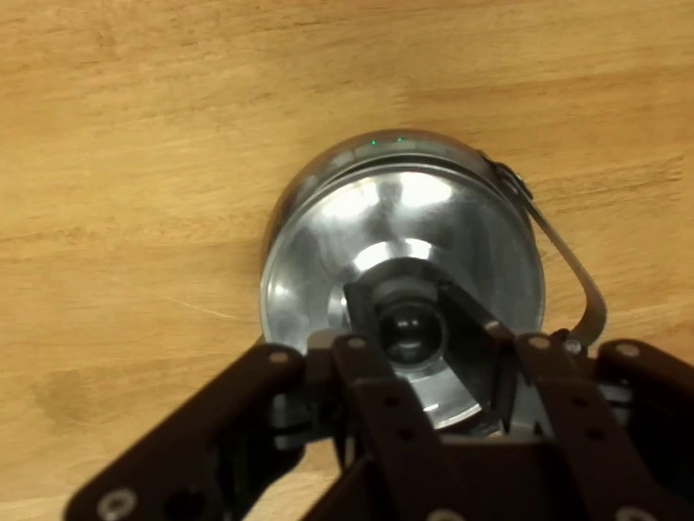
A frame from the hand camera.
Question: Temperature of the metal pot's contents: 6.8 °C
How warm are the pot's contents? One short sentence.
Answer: The pot's contents are at 6.8 °C.

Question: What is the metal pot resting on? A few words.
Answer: A wooden surface

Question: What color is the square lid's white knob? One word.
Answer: Black

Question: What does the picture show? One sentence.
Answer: A black robotic gripper is over the knob of a shiny metal pot or kettle with a lid, standing on a wooden surface.

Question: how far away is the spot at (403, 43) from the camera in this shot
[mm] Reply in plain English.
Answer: Approximately 250 millimeters.

